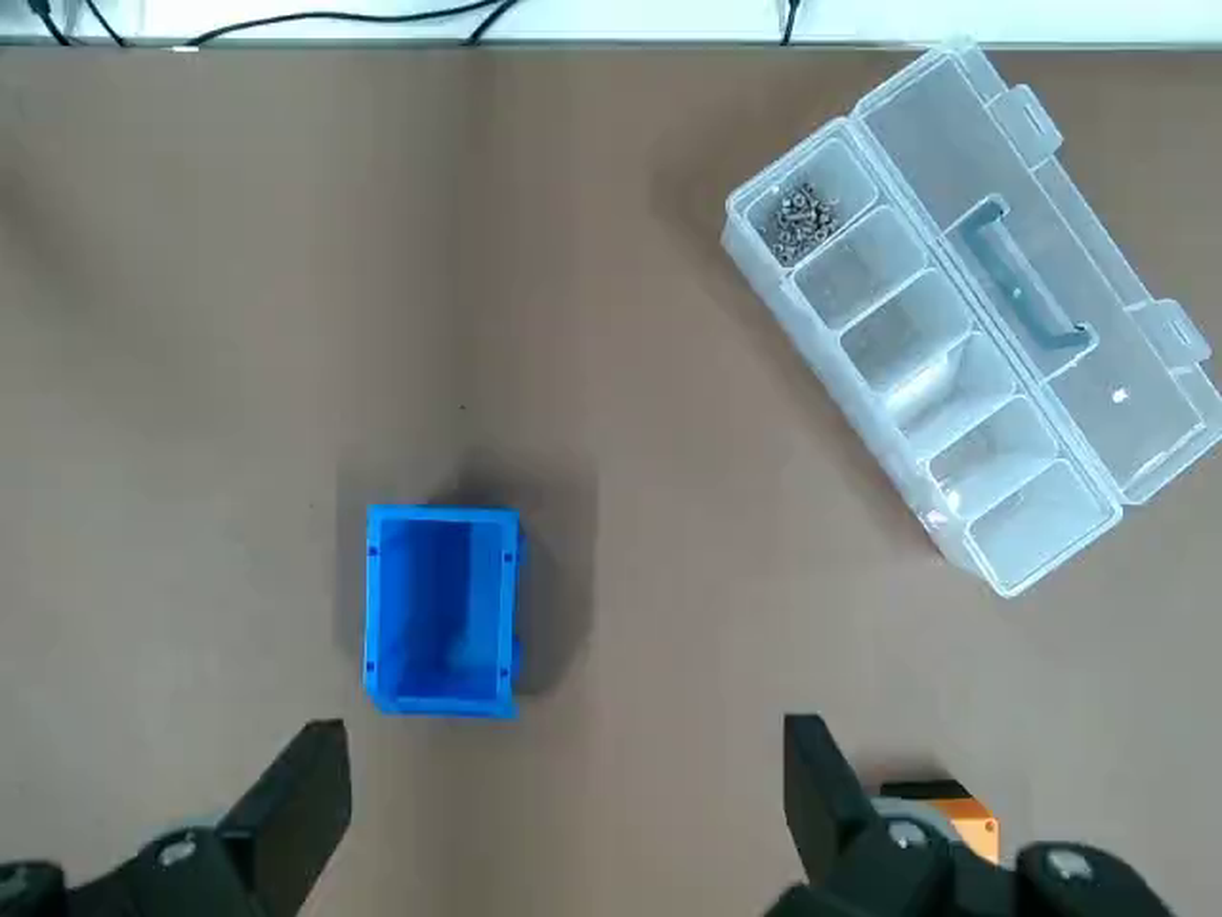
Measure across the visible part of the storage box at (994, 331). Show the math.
Real size ~ 34.7 cm
Edges: (842, 119), (1122, 511)
Size in pixels = sqrt((1122 - 842)**2 + (511 - 119)**2) = 482 px
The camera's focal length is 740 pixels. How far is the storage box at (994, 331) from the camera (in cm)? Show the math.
Distance from the camera = focal length * real size / size in pixels = 740 * 34.7 / 482 = 53.3 cm
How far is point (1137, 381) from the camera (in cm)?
57.9
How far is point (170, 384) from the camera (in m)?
0.631
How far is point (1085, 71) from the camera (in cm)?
61.1
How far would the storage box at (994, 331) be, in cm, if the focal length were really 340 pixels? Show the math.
Distance from the camera = focal length * real size / size in pixels = 340 * 34.7 / 482 = 24.5 cm
